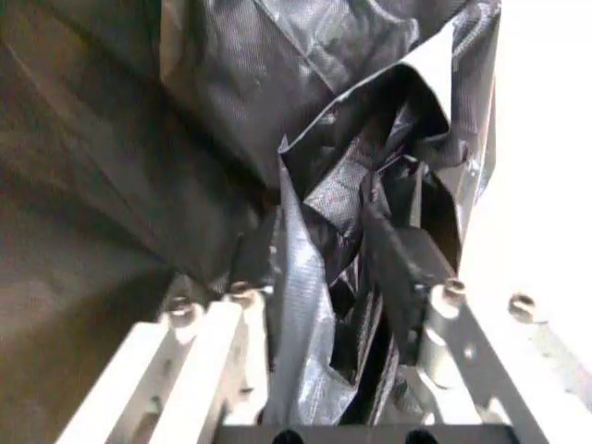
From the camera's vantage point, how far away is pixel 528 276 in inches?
10.13

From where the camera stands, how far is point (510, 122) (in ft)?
0.730

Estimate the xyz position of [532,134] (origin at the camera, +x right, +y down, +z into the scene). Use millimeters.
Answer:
(177, -49, 220)

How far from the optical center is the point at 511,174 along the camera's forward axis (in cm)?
23.4

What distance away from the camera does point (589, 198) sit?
220mm

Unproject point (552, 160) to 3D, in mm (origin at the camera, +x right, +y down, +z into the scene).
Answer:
(193, -35, 221)

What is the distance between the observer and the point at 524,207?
24.0cm

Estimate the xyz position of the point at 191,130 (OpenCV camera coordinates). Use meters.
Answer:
(-0.060, -0.041, 0.176)

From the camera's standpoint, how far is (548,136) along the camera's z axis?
0.711 feet

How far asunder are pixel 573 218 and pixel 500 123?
81 mm

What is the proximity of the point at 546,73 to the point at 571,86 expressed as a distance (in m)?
0.017

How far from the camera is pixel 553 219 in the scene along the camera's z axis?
235mm

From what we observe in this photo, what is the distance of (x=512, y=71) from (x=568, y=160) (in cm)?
6.5

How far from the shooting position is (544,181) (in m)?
0.228

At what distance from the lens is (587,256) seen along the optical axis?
0.769 feet

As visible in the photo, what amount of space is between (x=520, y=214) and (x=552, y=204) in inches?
0.82
